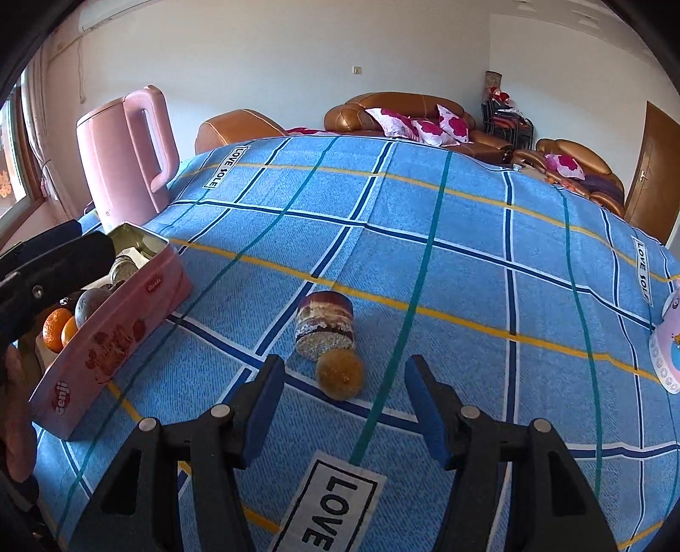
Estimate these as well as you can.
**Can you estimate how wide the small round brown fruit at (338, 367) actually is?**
About 2.4 centimeters.

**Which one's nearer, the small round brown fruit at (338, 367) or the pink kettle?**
The small round brown fruit.

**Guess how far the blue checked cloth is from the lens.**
About 19.9 centimeters.

